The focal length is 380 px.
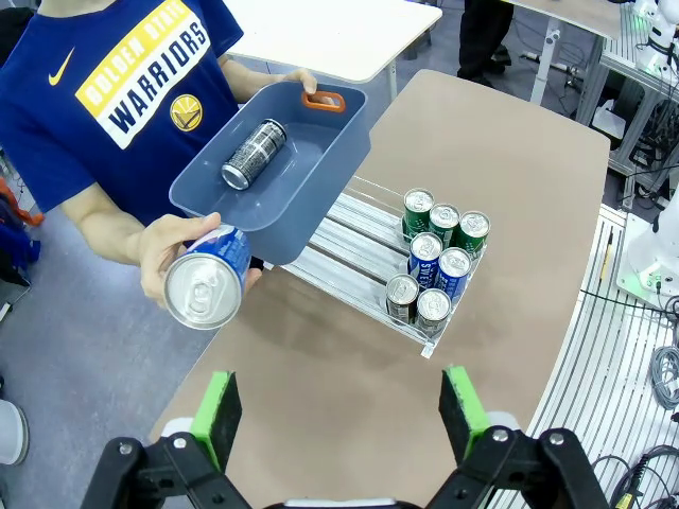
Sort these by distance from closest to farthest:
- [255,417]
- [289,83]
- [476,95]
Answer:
[289,83], [255,417], [476,95]

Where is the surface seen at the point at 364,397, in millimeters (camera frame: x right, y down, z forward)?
(41, 242, 637)

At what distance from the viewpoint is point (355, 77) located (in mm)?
1062

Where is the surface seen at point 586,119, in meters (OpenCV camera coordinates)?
(1.253, -0.711, 1.583)

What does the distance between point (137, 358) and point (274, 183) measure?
1537mm

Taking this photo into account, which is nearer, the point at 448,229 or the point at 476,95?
the point at 448,229

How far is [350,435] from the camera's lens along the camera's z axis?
610 millimetres

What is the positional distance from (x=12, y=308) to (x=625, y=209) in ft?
12.629

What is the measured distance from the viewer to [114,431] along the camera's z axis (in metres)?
1.502

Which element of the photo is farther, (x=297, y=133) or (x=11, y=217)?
(x=11, y=217)

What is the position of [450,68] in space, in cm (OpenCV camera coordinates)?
(75.2, -130.5, 233.5)

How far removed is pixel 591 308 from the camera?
75.8 centimetres

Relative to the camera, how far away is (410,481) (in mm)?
558

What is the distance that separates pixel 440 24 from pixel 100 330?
3233 millimetres

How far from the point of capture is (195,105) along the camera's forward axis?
0.604 metres

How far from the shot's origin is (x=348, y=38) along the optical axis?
1176 mm

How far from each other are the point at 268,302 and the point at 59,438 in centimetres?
178.1

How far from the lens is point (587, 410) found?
66.2 cm

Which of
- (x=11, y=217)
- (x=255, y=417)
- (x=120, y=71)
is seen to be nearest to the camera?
(x=120, y=71)

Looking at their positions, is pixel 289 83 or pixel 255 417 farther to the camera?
pixel 255 417

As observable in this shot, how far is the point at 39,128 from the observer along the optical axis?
423mm

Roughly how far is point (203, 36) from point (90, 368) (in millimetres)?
1833

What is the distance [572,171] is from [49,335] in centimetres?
260.9
